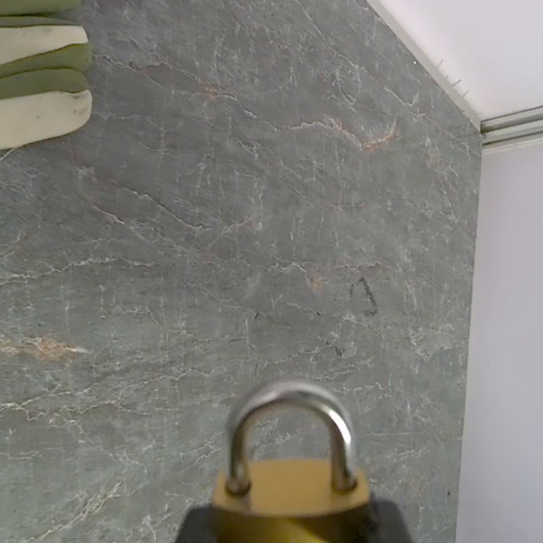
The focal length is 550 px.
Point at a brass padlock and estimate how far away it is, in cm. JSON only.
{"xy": [288, 505], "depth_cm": 8.5}
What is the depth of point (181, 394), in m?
0.380
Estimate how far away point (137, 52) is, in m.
0.380
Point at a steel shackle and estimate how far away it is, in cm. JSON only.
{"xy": [331, 416], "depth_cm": 8.2}
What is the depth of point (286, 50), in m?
0.494
